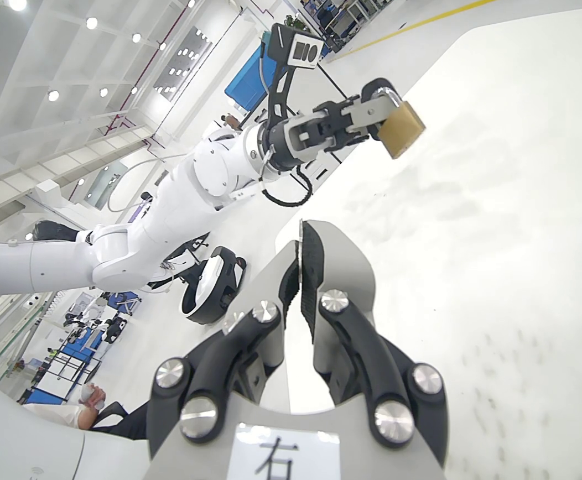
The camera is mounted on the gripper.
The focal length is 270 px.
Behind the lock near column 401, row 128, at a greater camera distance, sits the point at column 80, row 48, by 333 centimeters.
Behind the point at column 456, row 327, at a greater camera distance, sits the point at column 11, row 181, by 353 centimeters.
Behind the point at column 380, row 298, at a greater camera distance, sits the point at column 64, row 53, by 311 centimeters.
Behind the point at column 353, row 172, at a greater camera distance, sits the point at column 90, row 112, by 426 centimeters.
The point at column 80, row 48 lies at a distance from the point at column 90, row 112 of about 147 centimeters.
